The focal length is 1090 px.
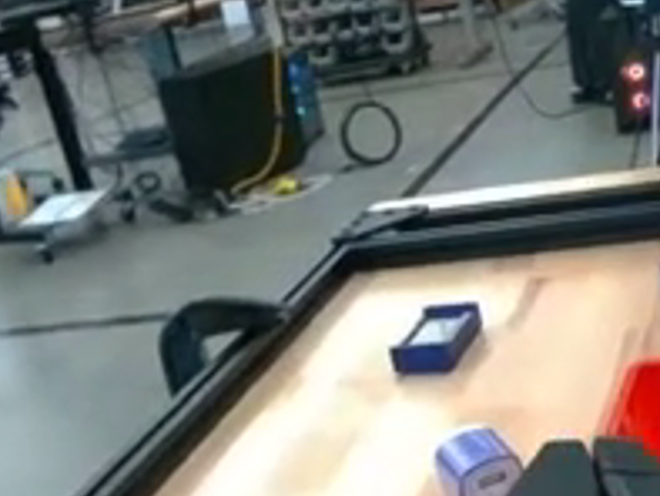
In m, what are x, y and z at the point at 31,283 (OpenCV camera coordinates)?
(-1.052, 0.133, 4.109)

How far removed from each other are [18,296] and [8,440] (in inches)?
48.14

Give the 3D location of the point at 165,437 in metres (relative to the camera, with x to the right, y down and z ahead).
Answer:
(-0.081, 0.097, 0.569)

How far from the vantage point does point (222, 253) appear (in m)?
3.84

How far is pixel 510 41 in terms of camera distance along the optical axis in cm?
534.2

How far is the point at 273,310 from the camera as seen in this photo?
0.68 m

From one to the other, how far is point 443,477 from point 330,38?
4.92 meters

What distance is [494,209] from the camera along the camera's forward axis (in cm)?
80.3

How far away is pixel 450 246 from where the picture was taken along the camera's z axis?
30.21 inches

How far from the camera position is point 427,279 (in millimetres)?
735

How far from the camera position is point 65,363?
10.668ft

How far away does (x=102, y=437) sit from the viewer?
2.70 meters

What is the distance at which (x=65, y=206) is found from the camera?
4.50 metres

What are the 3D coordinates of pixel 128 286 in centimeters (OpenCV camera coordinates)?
(-65.4, 13.4, 377.6)

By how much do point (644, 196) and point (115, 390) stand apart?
2.38 metres
